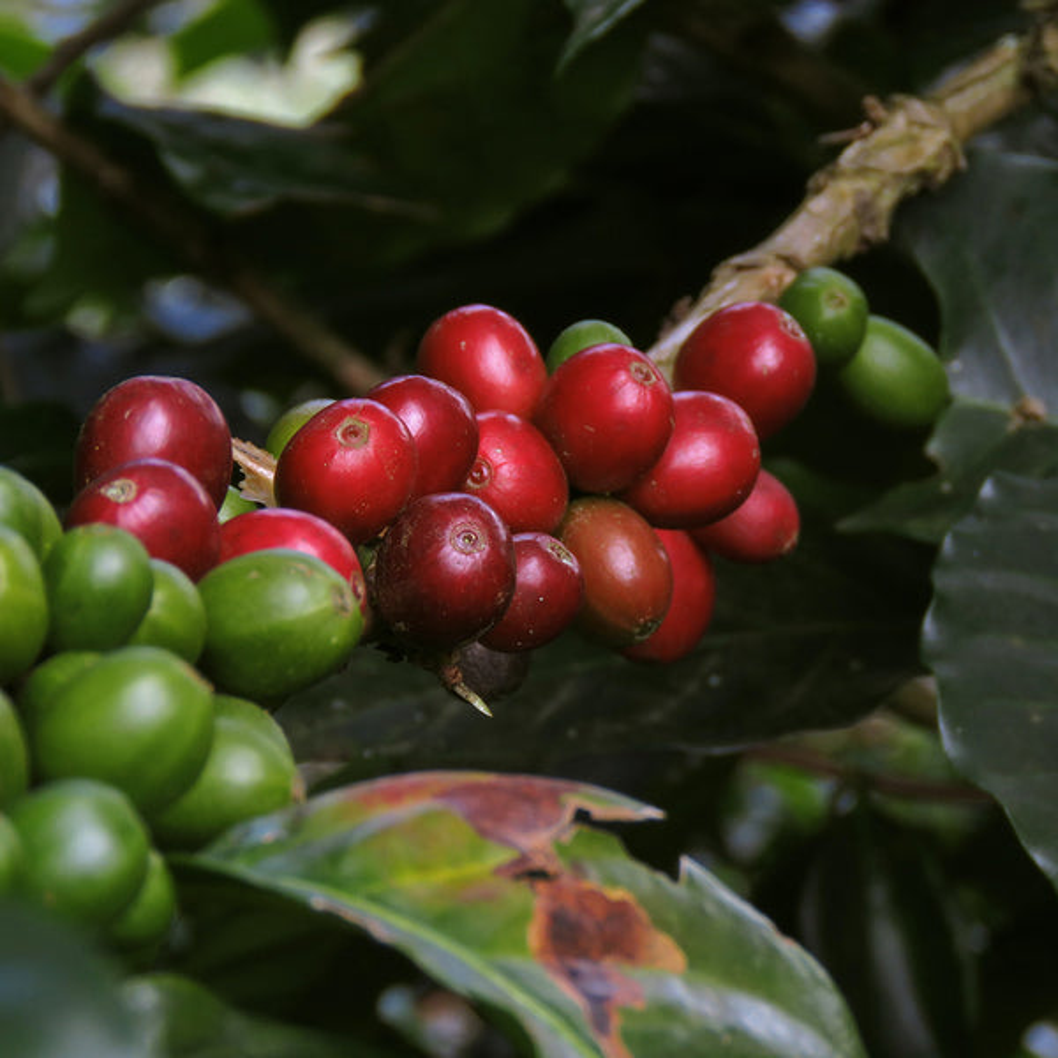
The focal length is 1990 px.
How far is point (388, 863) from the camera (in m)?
0.153
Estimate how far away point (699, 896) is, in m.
0.163
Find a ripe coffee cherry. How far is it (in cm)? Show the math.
Position in the image: (443, 572)
Edges: (413, 644), (475, 496)
Apparent span = √((475 - 413)² + (644 - 496)²) = 160 px
Actual span ≈ 1.4 cm
Distance = focal length × actual span / apparent span = 1990 × 1.4 / 160 = 17.4 cm
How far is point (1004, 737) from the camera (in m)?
0.208
